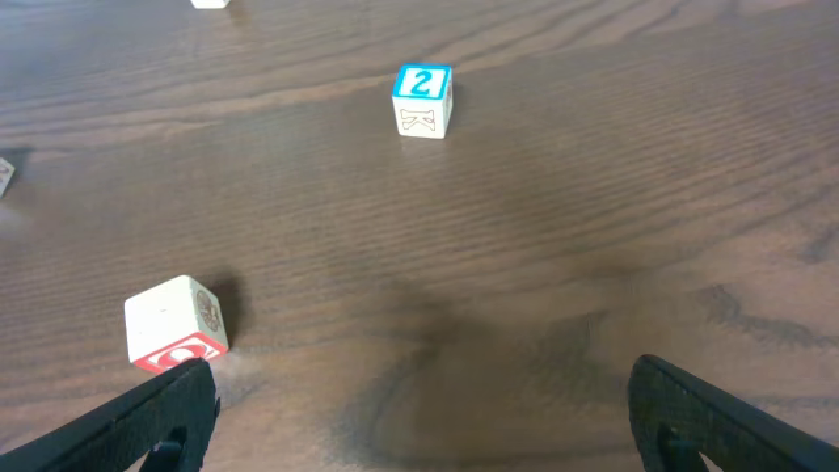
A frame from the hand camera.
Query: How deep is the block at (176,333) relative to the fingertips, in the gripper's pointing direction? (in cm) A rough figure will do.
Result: About 7 centimetres
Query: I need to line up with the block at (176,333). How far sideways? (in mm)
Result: 101 millimetres to the left
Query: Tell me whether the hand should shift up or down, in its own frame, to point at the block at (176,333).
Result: Down
